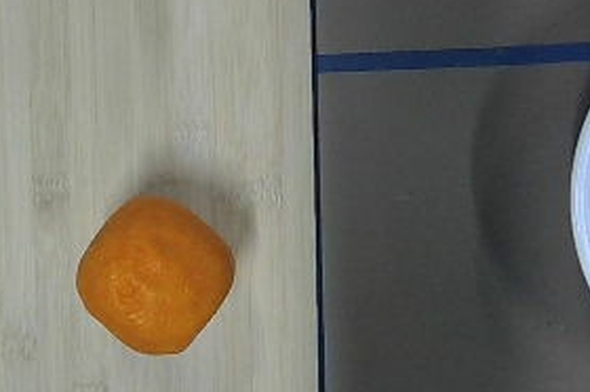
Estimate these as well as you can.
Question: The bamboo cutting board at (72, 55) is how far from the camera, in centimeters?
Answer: The bamboo cutting board at (72, 55) sits about 52.1 cm away.

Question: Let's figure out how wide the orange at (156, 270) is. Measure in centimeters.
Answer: Looks like 6.9 cm.

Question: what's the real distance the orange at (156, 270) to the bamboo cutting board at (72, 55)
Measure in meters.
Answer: Close to 0.130 m.

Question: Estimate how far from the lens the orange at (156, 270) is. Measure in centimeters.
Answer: Roughly 46.3 cm from the viewpoint.

